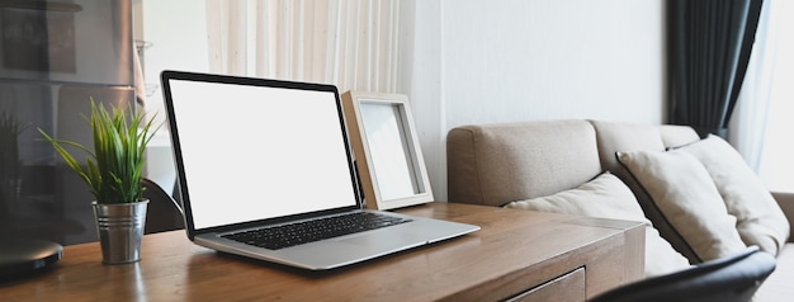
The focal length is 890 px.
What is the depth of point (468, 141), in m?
1.76
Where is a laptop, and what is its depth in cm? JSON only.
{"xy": [275, 173], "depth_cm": 126.7}
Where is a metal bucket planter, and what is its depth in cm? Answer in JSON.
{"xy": [121, 230], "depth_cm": 106.5}
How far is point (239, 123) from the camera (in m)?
1.23
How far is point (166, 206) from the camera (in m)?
1.39
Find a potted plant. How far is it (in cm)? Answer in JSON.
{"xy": [114, 178], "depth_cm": 105.0}
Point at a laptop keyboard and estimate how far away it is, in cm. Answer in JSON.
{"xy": [313, 230], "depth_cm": 122.5}
